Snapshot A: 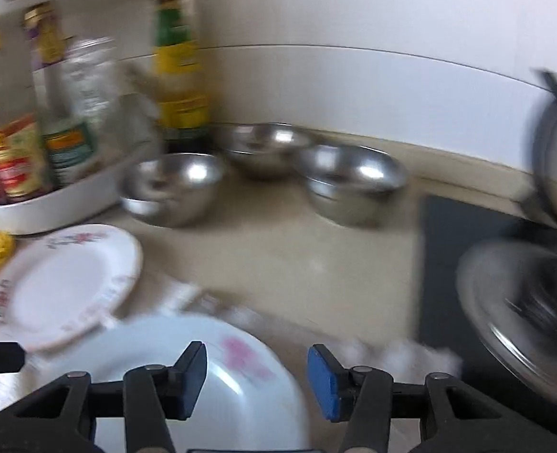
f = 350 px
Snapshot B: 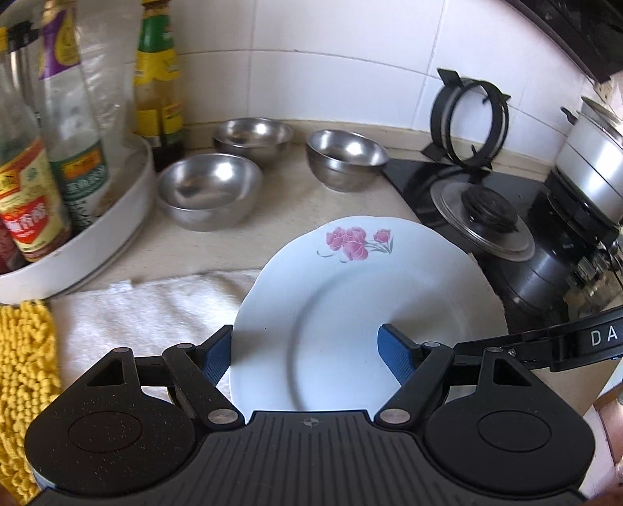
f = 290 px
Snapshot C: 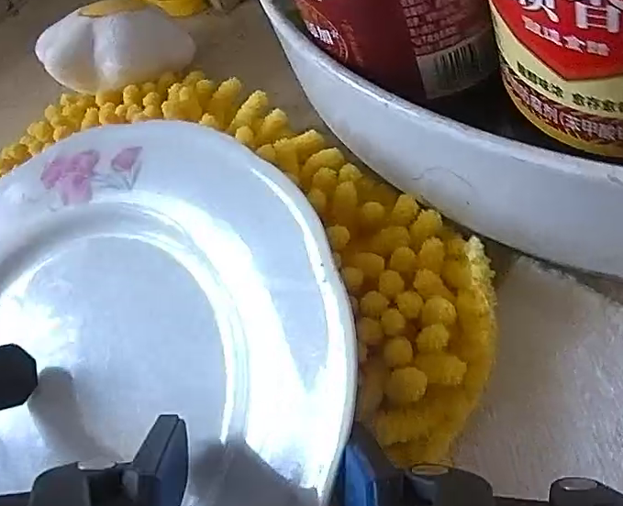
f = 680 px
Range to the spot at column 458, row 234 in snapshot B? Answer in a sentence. Relative to the camera, the spot at column 458, row 234 in snapshot B sits at a depth of 35.2 cm.
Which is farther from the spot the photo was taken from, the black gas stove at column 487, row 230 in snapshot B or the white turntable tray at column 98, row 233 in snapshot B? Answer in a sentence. Between the black gas stove at column 487, row 230 in snapshot B and the white turntable tray at column 98, row 233 in snapshot B, the object deeper in the scene is the black gas stove.
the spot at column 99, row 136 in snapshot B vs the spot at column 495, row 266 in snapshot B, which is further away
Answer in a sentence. Of the spot at column 99, row 136 in snapshot B and the spot at column 495, row 266 in snapshot B, the one farther from the camera is the spot at column 495, row 266 in snapshot B.
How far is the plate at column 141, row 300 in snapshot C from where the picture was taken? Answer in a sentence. Measured from the camera, the plate at column 141, row 300 in snapshot C is 16.3 cm away.
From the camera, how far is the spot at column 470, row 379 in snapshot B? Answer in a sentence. From the lens, the spot at column 470, row 379 in snapshot B is about 8.6 cm away.
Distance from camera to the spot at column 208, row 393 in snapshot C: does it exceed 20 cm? no
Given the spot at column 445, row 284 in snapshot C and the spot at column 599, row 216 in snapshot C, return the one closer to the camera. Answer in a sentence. Of the spot at column 599, row 216 in snapshot C and the spot at column 445, row 284 in snapshot C, the one nearer the lens is the spot at column 599, row 216 in snapshot C.
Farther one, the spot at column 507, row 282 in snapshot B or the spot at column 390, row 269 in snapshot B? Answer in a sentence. Given the spot at column 507, row 282 in snapshot B and the spot at column 390, row 269 in snapshot B, the farther one from the lens is the spot at column 507, row 282 in snapshot B.
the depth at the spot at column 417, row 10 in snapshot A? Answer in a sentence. The spot at column 417, row 10 in snapshot A sits 35.7 cm from the camera.
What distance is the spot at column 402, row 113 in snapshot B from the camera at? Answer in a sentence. Measured from the camera, the spot at column 402, row 113 in snapshot B is 49.4 cm away.
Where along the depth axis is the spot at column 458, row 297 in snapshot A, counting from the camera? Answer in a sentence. The camera is separated from the spot at column 458, row 297 in snapshot A by 25.5 cm.
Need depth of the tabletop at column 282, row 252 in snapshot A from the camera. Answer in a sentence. The z-distance from the camera to the tabletop at column 282, row 252 in snapshot A is 32.0 cm.
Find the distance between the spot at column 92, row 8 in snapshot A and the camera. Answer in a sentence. The photo places the spot at column 92, row 8 in snapshot A at a depth of 47.6 cm.
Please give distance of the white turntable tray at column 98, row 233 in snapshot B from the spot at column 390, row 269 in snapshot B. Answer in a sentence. The estimated distance from the spot at column 390, row 269 in snapshot B to the white turntable tray at column 98, row 233 in snapshot B is 24.9 cm.
